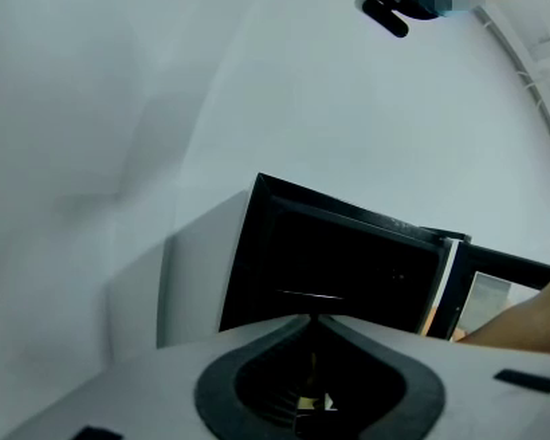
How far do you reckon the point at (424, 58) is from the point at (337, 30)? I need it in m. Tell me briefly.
Around 0.434m, point to point.
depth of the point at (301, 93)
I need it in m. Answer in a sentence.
It's roughly 0.467m from the lens.
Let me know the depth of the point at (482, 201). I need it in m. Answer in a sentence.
I'd estimate 0.684m.
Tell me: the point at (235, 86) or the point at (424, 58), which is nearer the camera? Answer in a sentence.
It looks like the point at (235, 86) is nearer.
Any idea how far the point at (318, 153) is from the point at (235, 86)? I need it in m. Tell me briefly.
Close to 0.263m.
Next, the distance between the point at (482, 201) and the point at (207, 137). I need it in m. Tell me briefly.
roughly 1.193m
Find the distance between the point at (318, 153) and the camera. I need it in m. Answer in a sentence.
It's about 0.489m away.
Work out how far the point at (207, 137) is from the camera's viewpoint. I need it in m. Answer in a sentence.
The depth is 0.430m.
